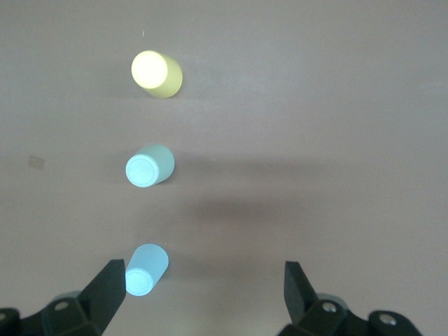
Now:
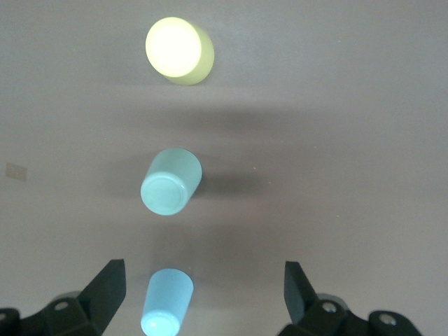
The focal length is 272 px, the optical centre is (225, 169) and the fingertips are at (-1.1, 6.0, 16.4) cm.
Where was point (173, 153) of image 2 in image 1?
[152, 146]
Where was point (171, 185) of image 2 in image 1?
[147, 163]
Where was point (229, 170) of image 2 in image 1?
[195, 161]
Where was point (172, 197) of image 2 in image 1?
[148, 172]
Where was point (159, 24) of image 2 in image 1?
[141, 55]
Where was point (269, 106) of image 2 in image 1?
[222, 112]
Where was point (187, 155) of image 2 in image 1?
[162, 148]
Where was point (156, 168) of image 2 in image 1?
[137, 153]
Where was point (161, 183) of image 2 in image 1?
[140, 162]
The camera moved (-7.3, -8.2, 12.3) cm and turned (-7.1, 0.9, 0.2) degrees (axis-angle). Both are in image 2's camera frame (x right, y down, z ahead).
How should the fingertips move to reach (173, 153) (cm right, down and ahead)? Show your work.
In image 1: (152, 146)
Lens distortion: small
With the camera's turn undone = (152, 146) rotated by (7.1, -0.9, -0.2) degrees = (146, 112)
Shift in y = 112 - 153 = -41 px
Pixels from centre = 112 - 169 = -57 px
Depth = (focal length × move down - pixels from centre × move ahead) / shift = (272 × (-8.2) - (-57) × 12.3) / (-41) = (-2230.4 - (-701.1)) / (-41) = -1529.3 / (-41) = 37.3 cm
Right of the camera = (x - centre x) × depth / focal length = (173 - 225) × 37.3 / 272 = -7.1 cm
Down from the camera = (y - centre y) × depth / focal length = (153 - 169) × 37.3 / 272 = -2.2 cm
From the fingertips = (right, down, depth) - fingertips = (-7.1, -2.2, 37.3) - (-1.1, 6.0, 16.4) = (-6.0, -8.2, 20.9) cm
Between the fingers? no
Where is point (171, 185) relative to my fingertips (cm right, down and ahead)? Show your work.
In image 1: (147, 163)
Lens distortion: small
With the camera's turn undone = (147, 163) rotated by (7.1, -0.9, -0.2) degrees = (141, 129)
Shift in y = 129 - 185 = -56 px
Pixels from centre = 129 - 169 = -40 px
Depth = (focal length × move down - pixels from centre × move ahead) / shift = (272 × (-8.2) - (-40) × 12.3) / (-56) = (-2230.4 - (-492)) / (-56) = -1738.4 / (-56) = 31.0 cm
Right of the camera = (x - centre x) × depth / focal length = (171 - 225) × 31.0 / 272 = -6.2 cm
Down from the camera = (y - centre y) × depth / focal length = (185 - 169) × 31.0 / 272 = 1.8 cm
From the fingertips = (right, down, depth) - fingertips = (-6.2, 1.8, 31.0) - (-1.1, 6.0, 16.4) = (-5.1, -4.2, 14.6) cm
Between the fingers? no
